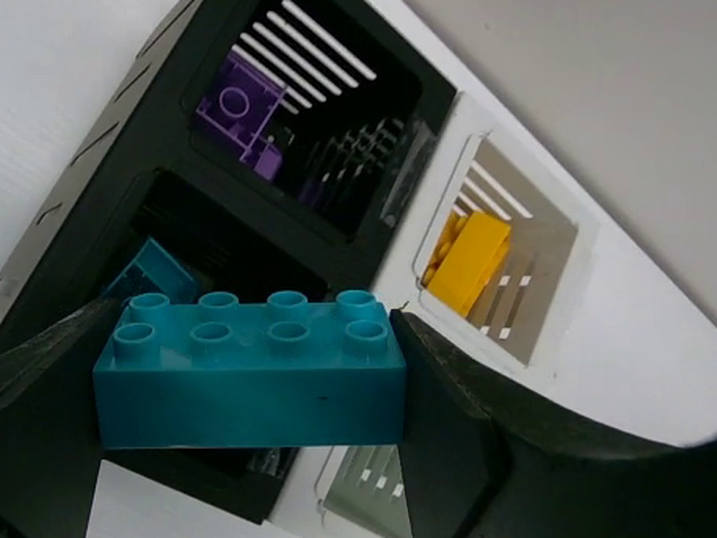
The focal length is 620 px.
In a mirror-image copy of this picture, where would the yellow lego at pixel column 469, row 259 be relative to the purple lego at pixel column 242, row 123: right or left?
left
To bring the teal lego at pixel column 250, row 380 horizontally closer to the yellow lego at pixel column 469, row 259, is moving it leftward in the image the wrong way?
yes
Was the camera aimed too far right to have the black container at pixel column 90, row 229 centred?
yes
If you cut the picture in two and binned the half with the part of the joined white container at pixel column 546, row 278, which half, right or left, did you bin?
right
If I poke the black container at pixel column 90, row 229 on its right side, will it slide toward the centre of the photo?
no
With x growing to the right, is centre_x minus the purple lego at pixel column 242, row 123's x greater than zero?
yes
